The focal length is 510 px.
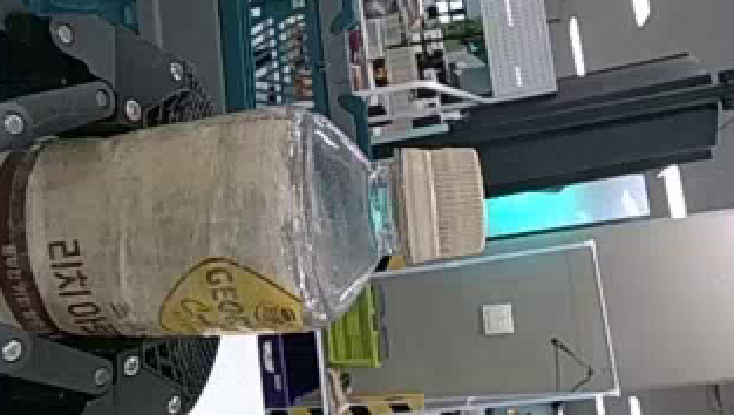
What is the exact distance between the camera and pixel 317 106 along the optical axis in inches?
23.05

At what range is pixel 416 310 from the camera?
2.245 meters

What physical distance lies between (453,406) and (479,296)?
0.476 metres

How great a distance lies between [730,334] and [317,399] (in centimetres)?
172.5

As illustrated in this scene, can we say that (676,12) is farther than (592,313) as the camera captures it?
Yes

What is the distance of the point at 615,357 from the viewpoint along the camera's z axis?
1993mm

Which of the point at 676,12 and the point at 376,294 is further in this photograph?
the point at 676,12

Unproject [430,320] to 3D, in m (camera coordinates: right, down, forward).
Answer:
(0.283, 0.500, 2.220)

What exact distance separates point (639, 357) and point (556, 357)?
32.5cm

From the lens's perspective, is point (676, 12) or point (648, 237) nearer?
point (648, 237)

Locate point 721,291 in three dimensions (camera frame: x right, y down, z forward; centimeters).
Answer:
(143.3, 34.0, 193.2)

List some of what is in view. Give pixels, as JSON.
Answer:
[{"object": "beige cap", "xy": [444, 205]}, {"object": "bottle", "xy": [181, 221]}]

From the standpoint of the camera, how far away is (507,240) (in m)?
2.193

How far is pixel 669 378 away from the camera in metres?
1.925

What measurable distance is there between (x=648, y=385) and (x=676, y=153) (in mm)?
1020

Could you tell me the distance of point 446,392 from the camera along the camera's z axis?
84.82 inches

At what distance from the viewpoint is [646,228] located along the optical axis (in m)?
2.053

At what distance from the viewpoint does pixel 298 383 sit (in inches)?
77.07
